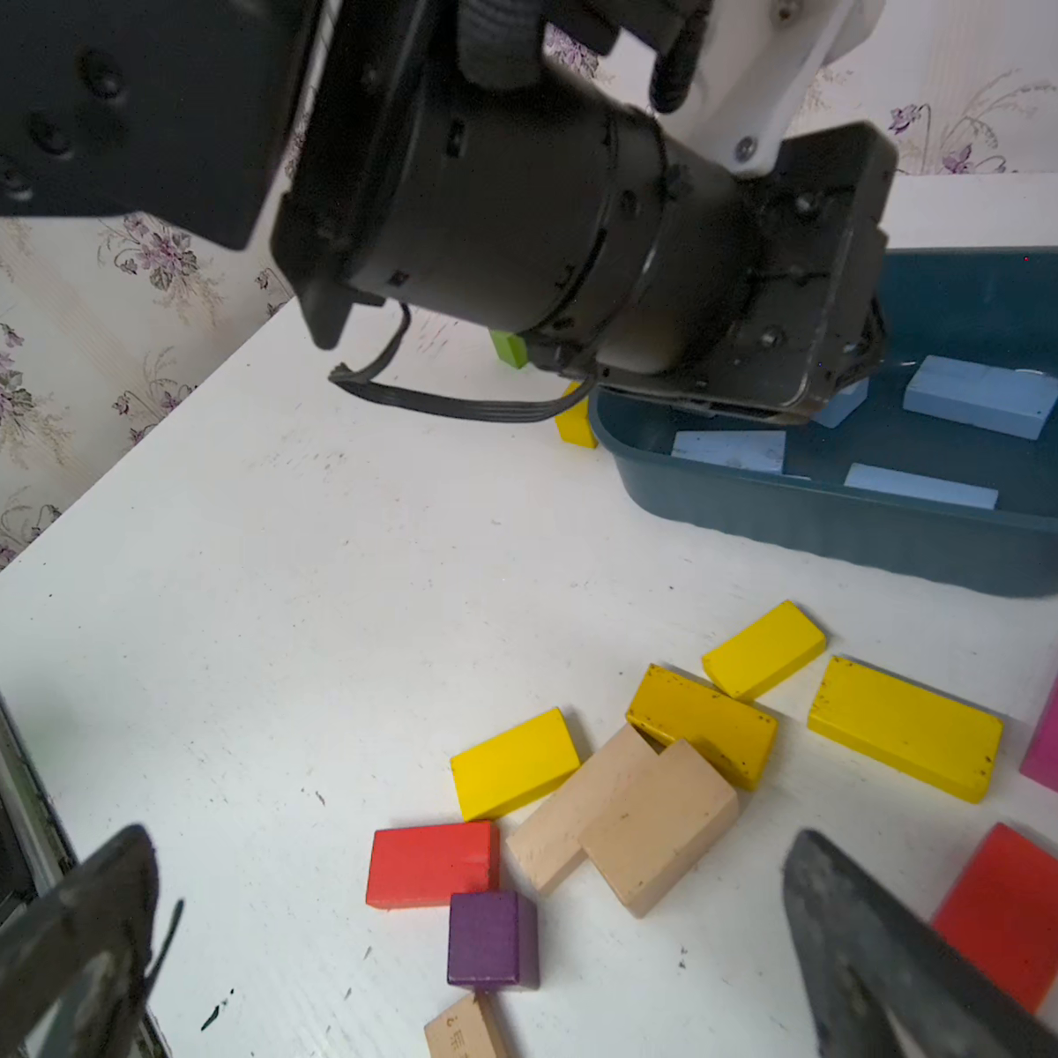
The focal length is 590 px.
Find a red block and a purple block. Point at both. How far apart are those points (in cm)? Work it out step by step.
Red block: pixel (1018, 909), depth: about 19.7 cm
Purple block: pixel (495, 923), depth: about 23.7 cm
Difference in the image plane: about 17.5 cm
Depth difference = 23.7 - 19.7 = 4.0 cm
Total distance = sqrt(difference in the image plane^2 + depth difference^2) = sqrt(17.5^2 + 4.0^2) = 18.0 cm
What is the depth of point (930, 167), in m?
0.489
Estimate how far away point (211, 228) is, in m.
0.108
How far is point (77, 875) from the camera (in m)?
0.081
